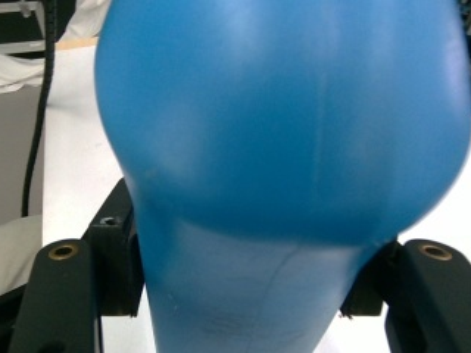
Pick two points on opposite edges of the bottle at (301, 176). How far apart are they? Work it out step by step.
Physical size ~ 4.9 cm
Endpoints: (125, 176), (455, 176)
Size in pixels = 455 - 125 = 330 px
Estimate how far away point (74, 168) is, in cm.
35.3
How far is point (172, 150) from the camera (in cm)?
4.5
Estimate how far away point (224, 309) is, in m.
0.066
